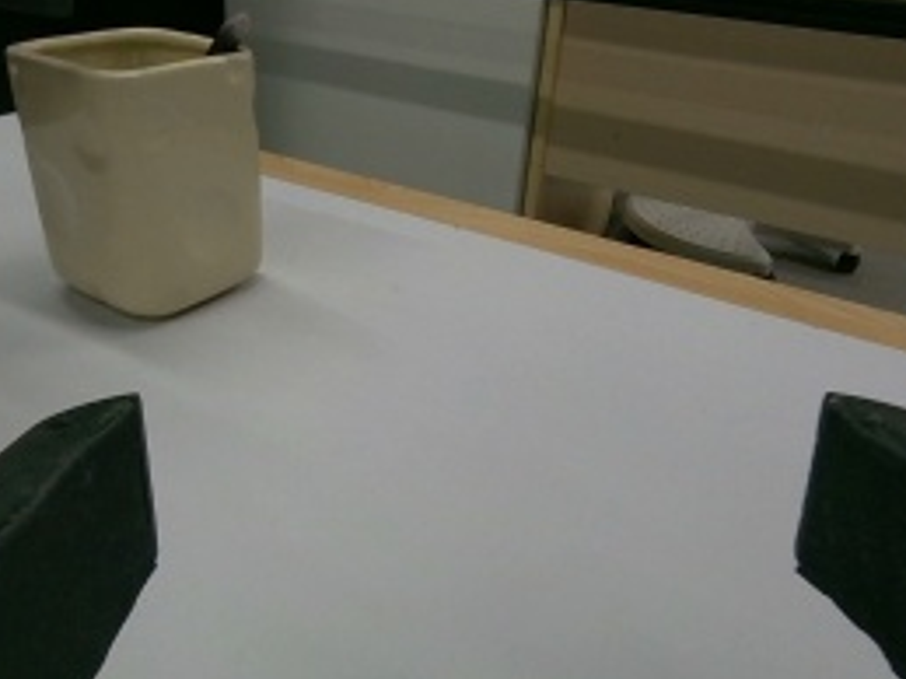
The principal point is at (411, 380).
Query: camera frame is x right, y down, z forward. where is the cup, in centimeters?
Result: (-10.5, -10.4, 28.5)
